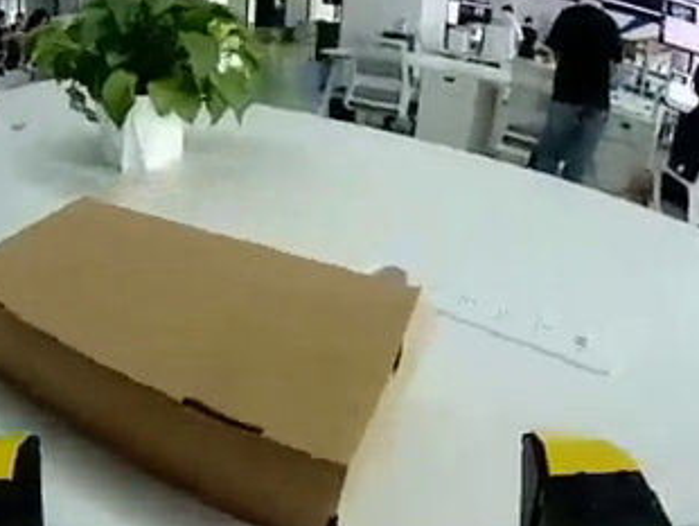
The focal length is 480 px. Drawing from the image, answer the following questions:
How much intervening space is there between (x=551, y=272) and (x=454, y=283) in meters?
0.147

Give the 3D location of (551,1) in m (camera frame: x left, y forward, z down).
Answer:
(-2.724, 5.049, -3.244)

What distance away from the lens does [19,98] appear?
1.200 meters

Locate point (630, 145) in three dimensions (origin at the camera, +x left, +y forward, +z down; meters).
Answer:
(-1.720, 2.450, -0.660)

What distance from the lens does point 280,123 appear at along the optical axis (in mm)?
1052

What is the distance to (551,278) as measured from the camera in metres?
0.535

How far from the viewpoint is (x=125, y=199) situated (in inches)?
23.41

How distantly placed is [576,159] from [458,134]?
82.4 cm

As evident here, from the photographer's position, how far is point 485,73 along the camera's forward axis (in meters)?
2.917

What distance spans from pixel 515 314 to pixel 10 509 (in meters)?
0.458

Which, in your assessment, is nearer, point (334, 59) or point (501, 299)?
point (501, 299)

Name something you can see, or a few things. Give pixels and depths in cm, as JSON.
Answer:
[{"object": "white worktop", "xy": [636, 378], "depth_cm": 38.4}]

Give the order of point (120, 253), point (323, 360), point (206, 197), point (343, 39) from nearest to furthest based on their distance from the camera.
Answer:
point (323, 360)
point (120, 253)
point (206, 197)
point (343, 39)

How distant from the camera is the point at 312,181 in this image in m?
0.724

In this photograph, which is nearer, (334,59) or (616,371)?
(616,371)

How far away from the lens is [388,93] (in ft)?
10.397

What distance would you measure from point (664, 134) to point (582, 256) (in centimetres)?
254.5

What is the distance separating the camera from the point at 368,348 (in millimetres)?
251
